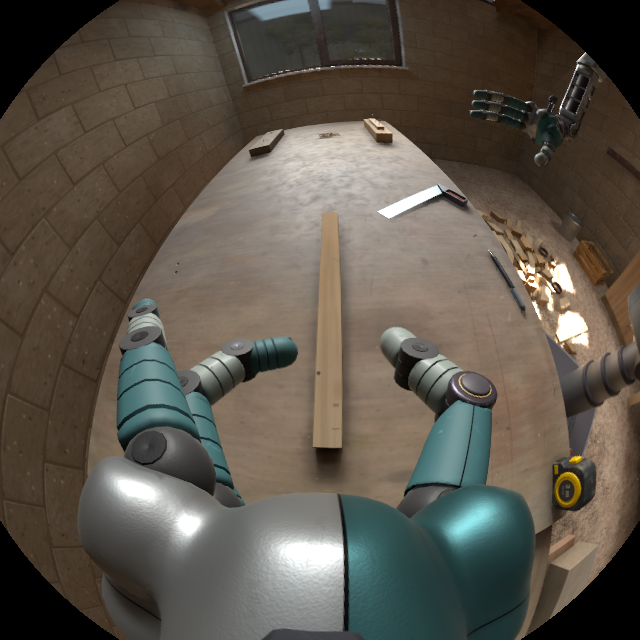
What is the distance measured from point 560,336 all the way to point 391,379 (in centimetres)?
158.0

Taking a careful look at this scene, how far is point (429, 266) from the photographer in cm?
34.5

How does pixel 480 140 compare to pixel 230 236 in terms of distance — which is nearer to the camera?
pixel 230 236

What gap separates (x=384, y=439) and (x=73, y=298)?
1.25 metres

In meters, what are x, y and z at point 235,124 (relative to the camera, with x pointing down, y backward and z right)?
(-2.380, -1.909, -1.029)

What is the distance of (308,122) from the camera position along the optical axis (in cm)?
204.1

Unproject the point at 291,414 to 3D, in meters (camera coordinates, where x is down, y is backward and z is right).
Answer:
(0.115, -0.258, -0.035)

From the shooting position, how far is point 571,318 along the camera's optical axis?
3.030 feet

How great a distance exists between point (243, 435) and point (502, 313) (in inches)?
16.40

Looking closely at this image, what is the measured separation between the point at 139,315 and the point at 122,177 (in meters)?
1.41

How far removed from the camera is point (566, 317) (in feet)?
3.07

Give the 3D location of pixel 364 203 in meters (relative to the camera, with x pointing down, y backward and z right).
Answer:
(-0.266, -0.466, 0.101)

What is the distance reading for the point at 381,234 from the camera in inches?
15.76

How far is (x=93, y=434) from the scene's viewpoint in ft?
0.85

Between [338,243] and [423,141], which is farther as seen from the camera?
[423,141]

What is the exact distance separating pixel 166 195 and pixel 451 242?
66.39 inches

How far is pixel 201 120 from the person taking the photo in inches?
51.41

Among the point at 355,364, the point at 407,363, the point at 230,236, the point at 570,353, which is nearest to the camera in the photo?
the point at 407,363

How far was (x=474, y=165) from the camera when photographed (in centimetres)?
218.4

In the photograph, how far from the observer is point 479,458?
0.07m

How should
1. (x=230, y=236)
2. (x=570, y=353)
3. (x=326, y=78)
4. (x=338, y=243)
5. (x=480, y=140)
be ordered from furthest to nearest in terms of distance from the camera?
1. (x=480, y=140)
2. (x=326, y=78)
3. (x=570, y=353)
4. (x=230, y=236)
5. (x=338, y=243)

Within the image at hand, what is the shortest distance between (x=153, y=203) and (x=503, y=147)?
4.13 m

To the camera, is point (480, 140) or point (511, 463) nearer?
point (511, 463)
